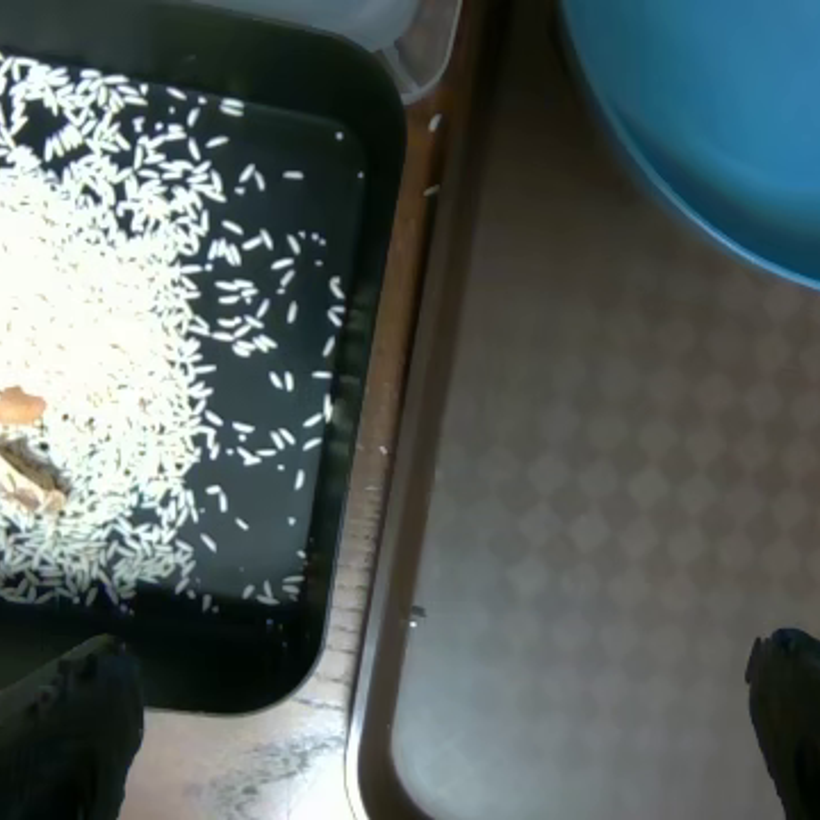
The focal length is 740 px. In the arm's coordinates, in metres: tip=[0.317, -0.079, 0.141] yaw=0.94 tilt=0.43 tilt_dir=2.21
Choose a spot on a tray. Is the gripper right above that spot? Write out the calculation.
Tray: at (224, 648)
Where the gripper would land: (376, 494)
Offset right in the image: about -0.048 m
Offset up in the image: about -0.049 m
Image right, in the arm's axes = (cos(yaw), sin(yaw)) = (cos(0.94), sin(0.94)) = (0.590, 0.808)
Image up, in the arm's axes = (-sin(yaw), cos(yaw)) = (-0.808, 0.590)
Move = offset right * image right + offset up * image up = -0.048 * (0.590, 0.808) + (-0.049) * (-0.808, 0.590) = (0.011, -0.068) m
Goal = tip + move = (0.317, -0.079) + (0.011, -0.068) = (0.328, -0.147) m
Distance to move = sqrt(0.011^2 + (-0.068)^2) = 0.069 m
Lined up (within 0.02 m)? 0.069 >= 0.02, so no
